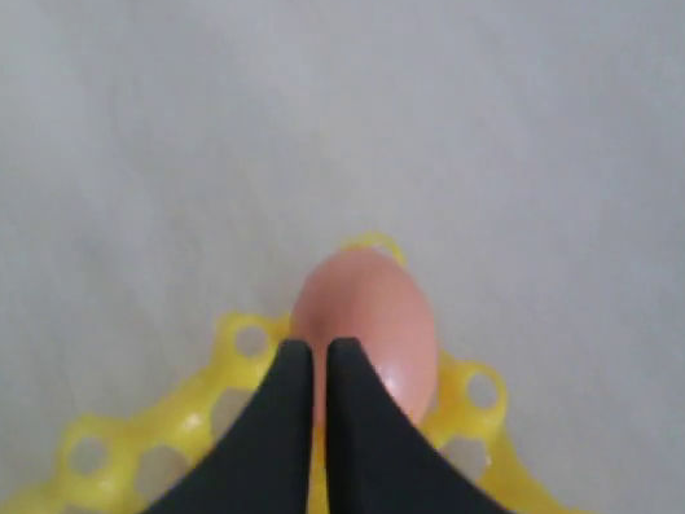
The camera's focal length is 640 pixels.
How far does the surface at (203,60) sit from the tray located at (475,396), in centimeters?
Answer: Roughly 16.5 centimeters in a straight line.
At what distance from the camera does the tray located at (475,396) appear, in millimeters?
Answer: The camera is 227 millimeters from the tray located at (475,396).
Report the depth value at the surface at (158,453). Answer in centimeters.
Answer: Roughly 20.4 centimeters.
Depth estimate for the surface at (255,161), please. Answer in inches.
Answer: About 9.6 inches from the camera.
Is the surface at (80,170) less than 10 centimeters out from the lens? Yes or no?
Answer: No
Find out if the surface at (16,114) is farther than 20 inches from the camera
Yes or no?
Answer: No
